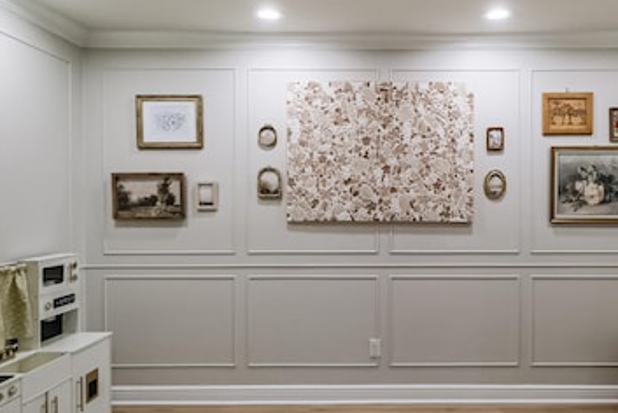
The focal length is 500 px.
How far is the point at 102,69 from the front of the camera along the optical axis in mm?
3914

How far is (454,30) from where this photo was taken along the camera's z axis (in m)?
3.44

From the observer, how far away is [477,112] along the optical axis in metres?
3.57

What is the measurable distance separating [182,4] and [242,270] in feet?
6.02

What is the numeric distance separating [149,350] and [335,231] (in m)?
1.60

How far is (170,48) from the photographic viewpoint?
3.85m

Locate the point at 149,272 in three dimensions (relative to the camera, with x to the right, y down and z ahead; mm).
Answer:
(-1126, 475, 3909)

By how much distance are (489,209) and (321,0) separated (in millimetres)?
1852

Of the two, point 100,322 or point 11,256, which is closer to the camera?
point 11,256

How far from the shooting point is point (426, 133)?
3.60 m

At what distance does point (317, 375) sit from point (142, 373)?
127 cm

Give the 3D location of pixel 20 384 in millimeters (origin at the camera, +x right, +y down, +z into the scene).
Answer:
(-1409, 883, 2783)

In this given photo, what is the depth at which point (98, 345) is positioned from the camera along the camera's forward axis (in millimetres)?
3460

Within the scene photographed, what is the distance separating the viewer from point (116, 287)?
3.94 metres

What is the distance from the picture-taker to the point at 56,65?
3694mm

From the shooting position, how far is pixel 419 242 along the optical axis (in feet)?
12.0

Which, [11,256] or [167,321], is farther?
[167,321]

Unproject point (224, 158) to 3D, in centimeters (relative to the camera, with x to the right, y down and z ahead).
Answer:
(-59, -36, 383)

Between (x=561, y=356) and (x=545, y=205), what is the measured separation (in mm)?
1114

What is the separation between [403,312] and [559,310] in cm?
115
